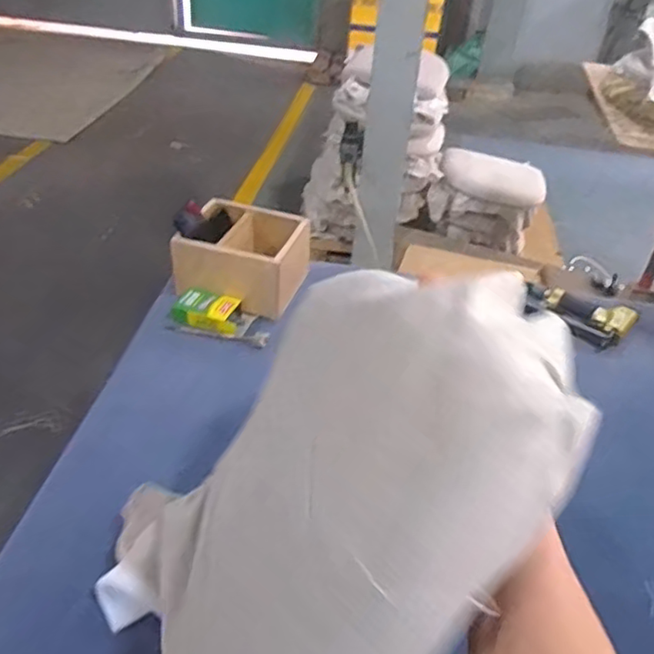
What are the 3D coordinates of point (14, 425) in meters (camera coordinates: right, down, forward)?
(-0.983, 0.306, 1.957)

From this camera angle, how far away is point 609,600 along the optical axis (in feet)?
2.66

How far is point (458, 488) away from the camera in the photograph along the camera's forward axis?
0.36 m

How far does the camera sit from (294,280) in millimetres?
1145

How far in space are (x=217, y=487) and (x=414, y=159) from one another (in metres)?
2.00

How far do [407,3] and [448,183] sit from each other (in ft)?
3.68

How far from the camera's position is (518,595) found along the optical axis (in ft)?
1.34

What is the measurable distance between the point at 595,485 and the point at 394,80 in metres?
1.18

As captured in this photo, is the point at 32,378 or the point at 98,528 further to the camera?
the point at 32,378

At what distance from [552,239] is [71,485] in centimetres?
242.4

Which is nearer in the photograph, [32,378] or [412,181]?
[32,378]

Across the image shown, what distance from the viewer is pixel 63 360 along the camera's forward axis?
2187mm

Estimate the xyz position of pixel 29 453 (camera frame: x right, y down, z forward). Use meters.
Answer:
(-0.897, 0.380, 1.883)

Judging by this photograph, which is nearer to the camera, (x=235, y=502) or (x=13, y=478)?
(x=235, y=502)

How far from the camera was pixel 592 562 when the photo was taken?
84.4cm

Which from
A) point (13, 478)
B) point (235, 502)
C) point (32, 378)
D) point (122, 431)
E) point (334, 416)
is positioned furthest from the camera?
point (32, 378)

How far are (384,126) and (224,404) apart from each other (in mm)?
1040

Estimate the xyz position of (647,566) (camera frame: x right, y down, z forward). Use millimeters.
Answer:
(431, 322, 828)

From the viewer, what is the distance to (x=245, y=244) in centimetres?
127.8

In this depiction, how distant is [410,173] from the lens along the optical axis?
2.40 metres

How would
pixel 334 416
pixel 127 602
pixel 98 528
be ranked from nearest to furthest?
pixel 334 416, pixel 127 602, pixel 98 528

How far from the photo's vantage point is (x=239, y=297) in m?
1.17

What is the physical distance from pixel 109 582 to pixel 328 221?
208.8cm
